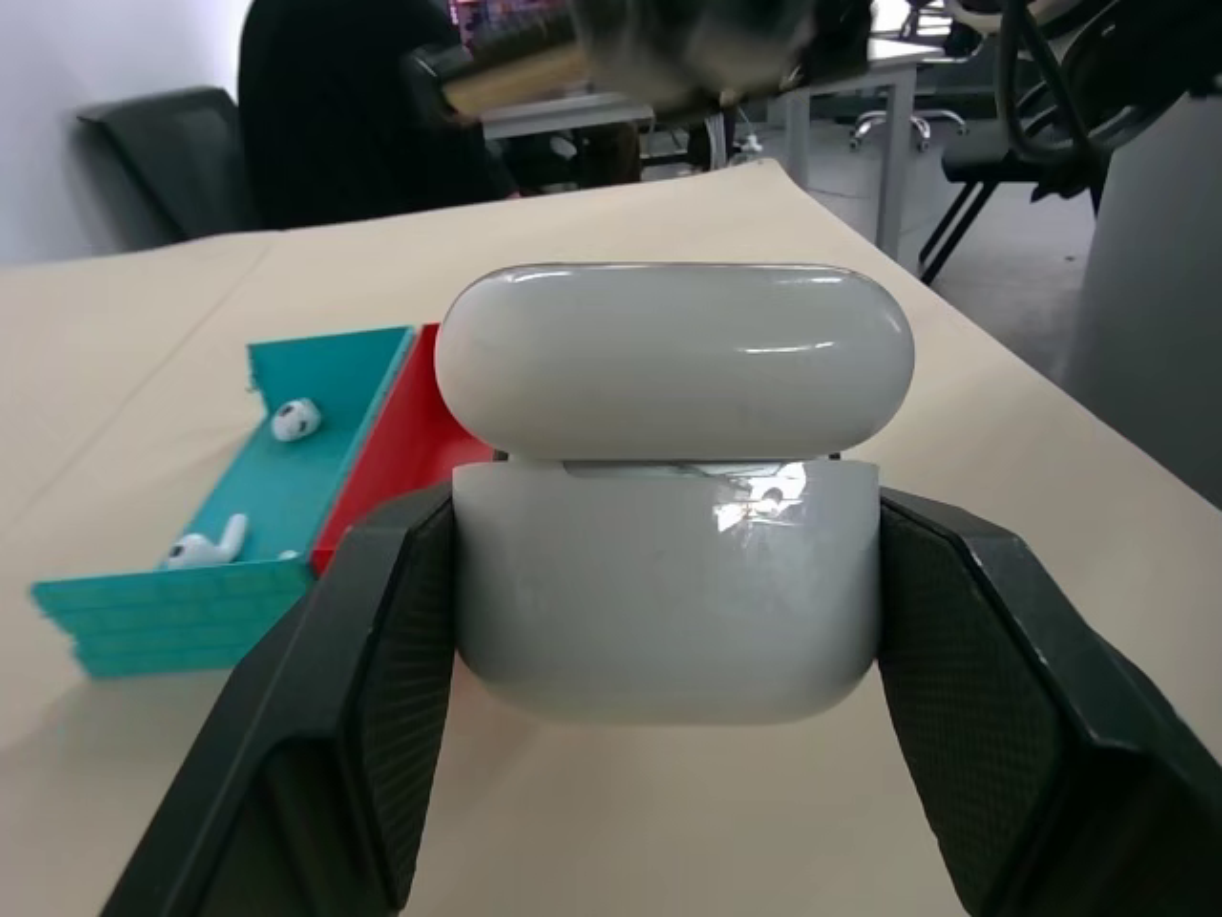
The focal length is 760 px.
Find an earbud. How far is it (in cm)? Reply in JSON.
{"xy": [193, 549], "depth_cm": 29.8}
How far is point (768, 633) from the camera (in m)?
0.08
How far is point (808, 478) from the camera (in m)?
0.09
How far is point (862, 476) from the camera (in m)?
0.09
